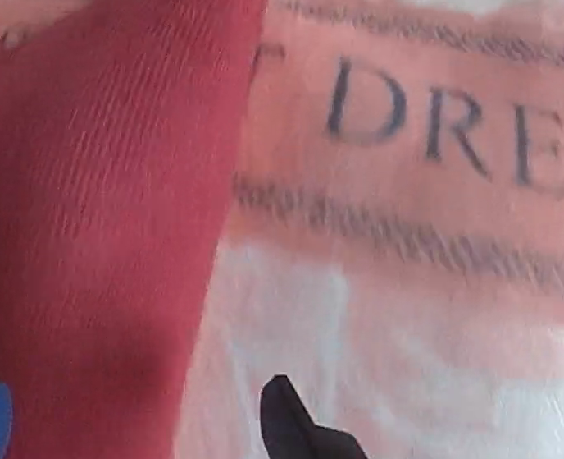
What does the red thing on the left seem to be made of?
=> Ribbed fabric
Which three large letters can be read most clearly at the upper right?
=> The letters are D, R and E.
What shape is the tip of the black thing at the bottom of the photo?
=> It is narrow with a rounded end.
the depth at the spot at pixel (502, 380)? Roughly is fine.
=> 17 centimeters
